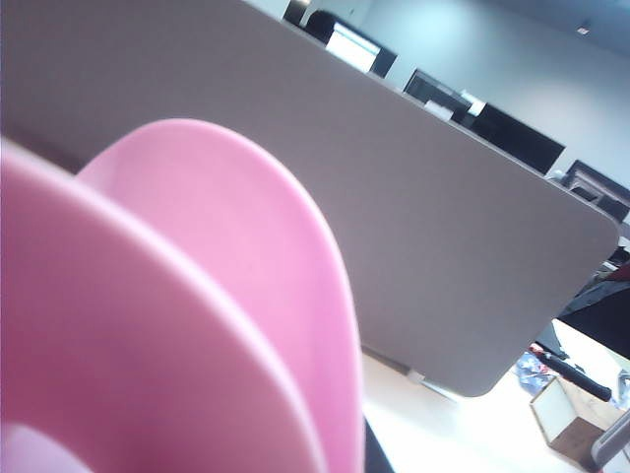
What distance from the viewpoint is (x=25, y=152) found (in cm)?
60.7

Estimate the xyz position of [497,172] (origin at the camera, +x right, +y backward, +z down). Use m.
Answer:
(0.212, -0.537, -0.074)

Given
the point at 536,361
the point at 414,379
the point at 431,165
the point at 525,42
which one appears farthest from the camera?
the point at 525,42

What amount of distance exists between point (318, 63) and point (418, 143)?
14.9cm

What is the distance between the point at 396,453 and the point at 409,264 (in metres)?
0.233

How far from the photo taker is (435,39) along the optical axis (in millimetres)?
4839

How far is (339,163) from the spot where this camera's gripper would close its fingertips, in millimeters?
477

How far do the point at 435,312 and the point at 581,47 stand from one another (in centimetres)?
475.0

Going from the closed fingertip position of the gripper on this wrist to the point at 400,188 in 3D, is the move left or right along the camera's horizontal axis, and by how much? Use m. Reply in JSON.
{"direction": "right", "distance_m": 0.108}

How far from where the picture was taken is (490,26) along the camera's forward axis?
15.111 feet

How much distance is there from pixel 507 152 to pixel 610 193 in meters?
0.927

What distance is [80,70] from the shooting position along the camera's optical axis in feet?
1.798

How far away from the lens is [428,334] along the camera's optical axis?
2.126 ft

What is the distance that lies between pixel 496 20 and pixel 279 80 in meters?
4.882

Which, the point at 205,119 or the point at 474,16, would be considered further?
the point at 474,16

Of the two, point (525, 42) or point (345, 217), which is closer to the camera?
point (345, 217)

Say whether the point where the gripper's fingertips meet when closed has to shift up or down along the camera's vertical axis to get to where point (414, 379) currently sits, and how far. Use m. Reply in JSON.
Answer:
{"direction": "down", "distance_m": 0.186}

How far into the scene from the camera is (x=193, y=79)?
53.5 cm

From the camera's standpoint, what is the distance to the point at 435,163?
54.1 cm

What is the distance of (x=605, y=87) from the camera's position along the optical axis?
4260 mm

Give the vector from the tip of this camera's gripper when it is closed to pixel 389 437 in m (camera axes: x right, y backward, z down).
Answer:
(0.094, -0.460, 0.212)

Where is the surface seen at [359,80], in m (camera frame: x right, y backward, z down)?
(0.045, -0.513, -0.177)

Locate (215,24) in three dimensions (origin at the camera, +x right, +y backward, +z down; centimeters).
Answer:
(-11.9, -50.6, -23.7)

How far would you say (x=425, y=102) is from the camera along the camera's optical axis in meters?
3.388

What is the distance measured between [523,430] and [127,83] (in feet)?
2.561

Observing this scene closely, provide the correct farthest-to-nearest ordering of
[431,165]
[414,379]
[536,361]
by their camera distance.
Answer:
1. [536,361]
2. [414,379]
3. [431,165]

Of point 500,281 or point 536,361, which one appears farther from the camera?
point 536,361
